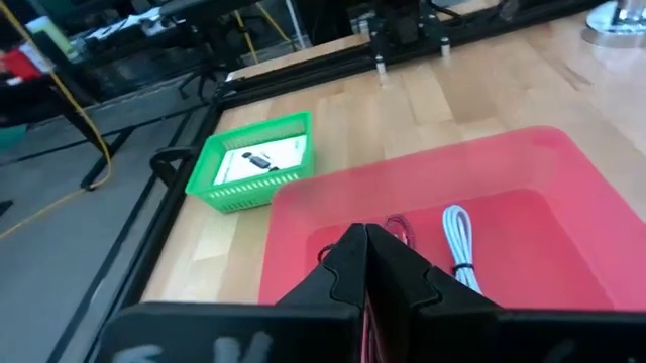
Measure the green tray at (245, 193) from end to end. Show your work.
Actual size ≈ 15.3 cm
Endpoints: (187, 183), (311, 149)
Apparent size = √((311 − 187)² + (183 − 149)²) = 129 px
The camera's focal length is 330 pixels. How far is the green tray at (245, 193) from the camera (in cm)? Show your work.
Depth = focal length × actual size ÷ apparent size = 330 × 15.3 ÷ 129 = 39.1 cm
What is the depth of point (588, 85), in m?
0.384
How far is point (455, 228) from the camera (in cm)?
28.2
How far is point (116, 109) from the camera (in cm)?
329.1
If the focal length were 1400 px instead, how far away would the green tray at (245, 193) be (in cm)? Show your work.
Depth = focal length × actual size ÷ apparent size = 1400 × 15.3 ÷ 129 = 166.0 cm
